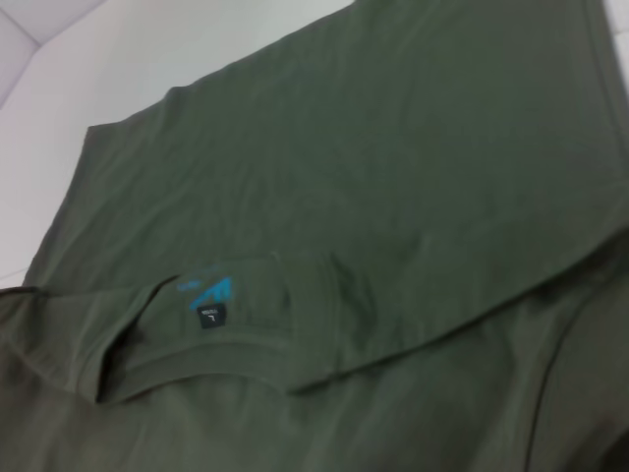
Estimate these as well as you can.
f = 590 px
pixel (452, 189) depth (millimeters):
316
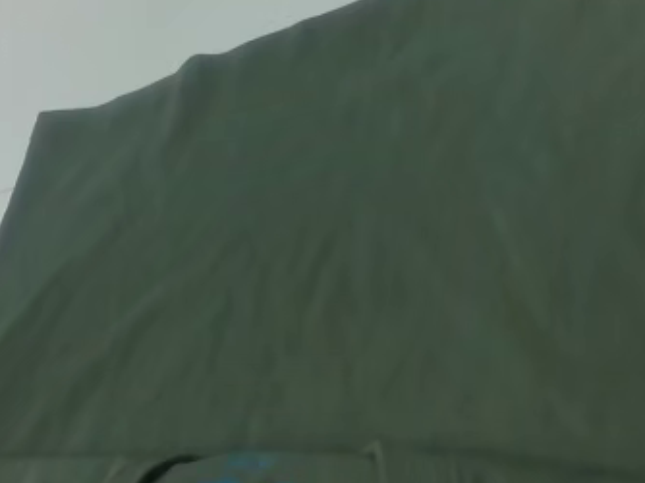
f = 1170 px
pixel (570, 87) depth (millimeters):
443
